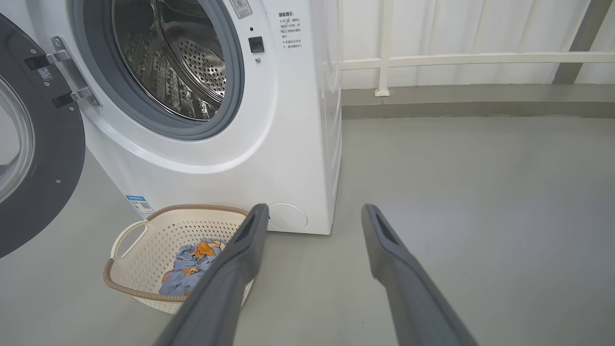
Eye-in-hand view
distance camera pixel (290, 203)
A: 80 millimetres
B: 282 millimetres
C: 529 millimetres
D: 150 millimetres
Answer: C
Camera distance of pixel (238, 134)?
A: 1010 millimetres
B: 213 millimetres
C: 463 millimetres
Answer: C
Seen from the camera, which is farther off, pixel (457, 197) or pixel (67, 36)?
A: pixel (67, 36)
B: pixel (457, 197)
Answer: B
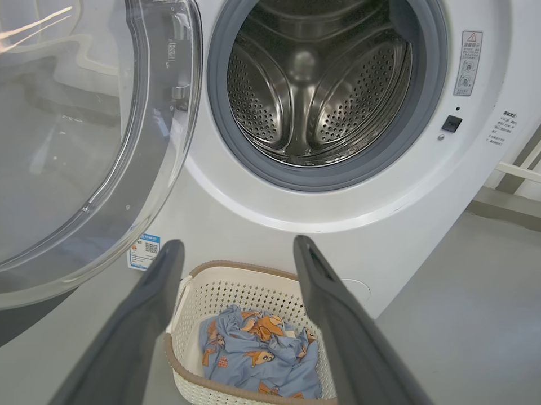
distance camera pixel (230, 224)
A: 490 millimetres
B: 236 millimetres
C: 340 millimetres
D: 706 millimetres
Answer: A
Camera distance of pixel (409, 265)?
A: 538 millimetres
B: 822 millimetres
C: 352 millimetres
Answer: A
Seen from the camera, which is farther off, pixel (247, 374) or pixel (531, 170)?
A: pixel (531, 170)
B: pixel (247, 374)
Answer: A
